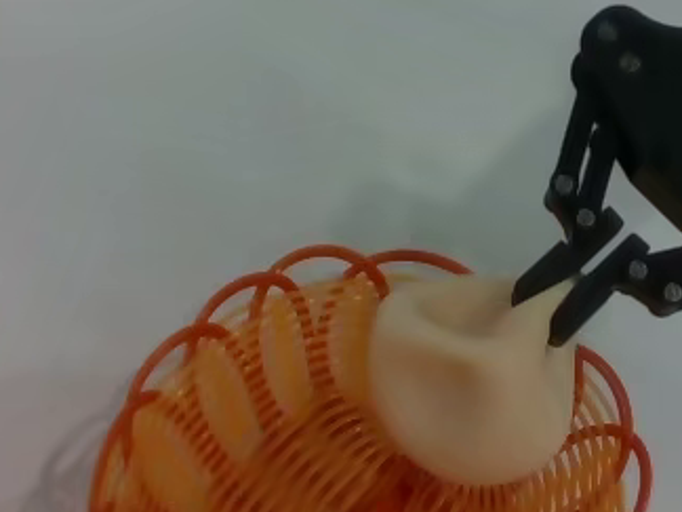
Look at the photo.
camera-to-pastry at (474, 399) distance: 12.8 in
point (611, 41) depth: 12.6 in
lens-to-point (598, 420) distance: 16.2 in
